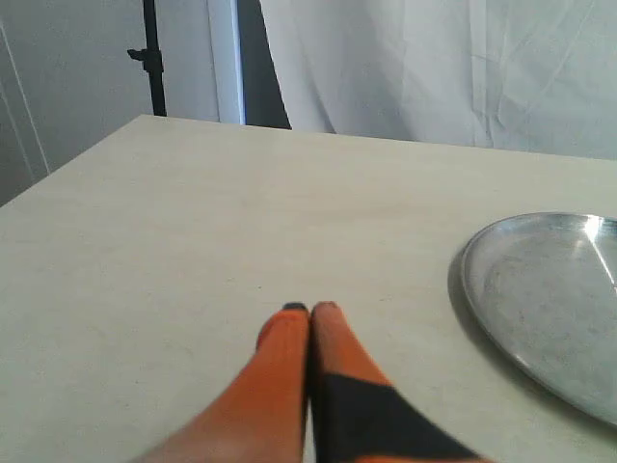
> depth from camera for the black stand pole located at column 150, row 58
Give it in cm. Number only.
78
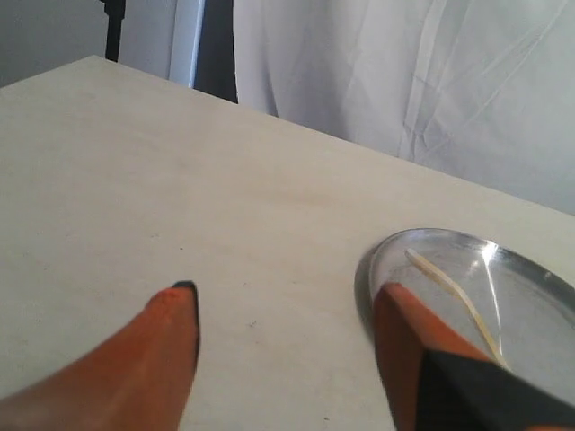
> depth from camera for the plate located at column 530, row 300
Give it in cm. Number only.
45
